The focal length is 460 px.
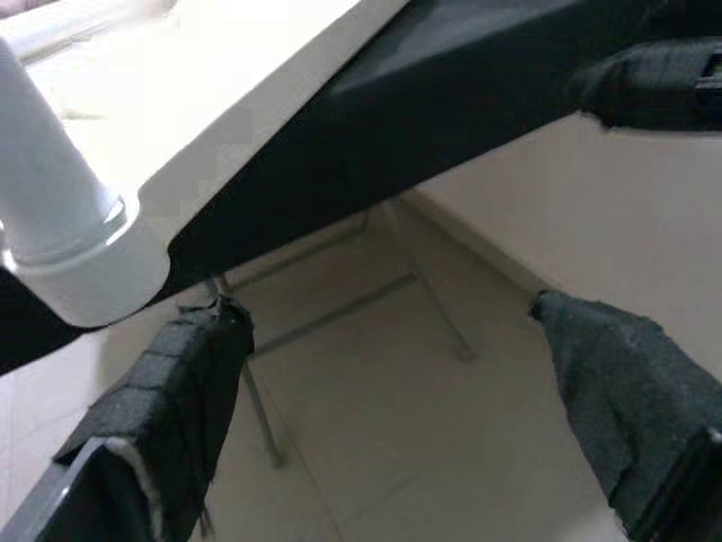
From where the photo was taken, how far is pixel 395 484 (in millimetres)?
797

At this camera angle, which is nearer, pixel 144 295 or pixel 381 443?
pixel 144 295

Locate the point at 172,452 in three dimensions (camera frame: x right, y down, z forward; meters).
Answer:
(-0.028, 0.026, 0.067)

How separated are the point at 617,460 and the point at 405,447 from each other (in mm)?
811

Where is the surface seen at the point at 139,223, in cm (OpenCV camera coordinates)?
(-6.5, -1.4, 13.3)

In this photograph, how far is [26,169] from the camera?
0.109 m

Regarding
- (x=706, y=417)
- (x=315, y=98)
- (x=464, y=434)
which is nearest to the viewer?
(x=706, y=417)

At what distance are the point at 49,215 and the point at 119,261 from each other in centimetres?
2.1

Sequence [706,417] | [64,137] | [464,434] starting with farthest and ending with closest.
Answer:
[464,434] → [64,137] → [706,417]

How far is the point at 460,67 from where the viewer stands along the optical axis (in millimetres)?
329

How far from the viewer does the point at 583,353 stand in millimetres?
85

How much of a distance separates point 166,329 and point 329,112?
253 mm

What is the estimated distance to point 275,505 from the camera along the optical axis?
2.615 ft

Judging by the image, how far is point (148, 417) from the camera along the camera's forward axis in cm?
6.2

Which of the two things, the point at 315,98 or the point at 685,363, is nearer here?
the point at 685,363

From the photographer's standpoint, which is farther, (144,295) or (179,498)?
(144,295)

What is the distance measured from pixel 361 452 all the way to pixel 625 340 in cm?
82.6

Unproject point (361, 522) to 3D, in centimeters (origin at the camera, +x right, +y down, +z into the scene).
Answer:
(0.0, 42.4, 77.1)

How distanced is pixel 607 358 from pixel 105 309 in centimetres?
13.4

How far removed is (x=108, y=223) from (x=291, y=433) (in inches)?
32.05

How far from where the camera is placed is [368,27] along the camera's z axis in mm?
332

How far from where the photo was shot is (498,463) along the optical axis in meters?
0.795

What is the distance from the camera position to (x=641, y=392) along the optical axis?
0.070 meters
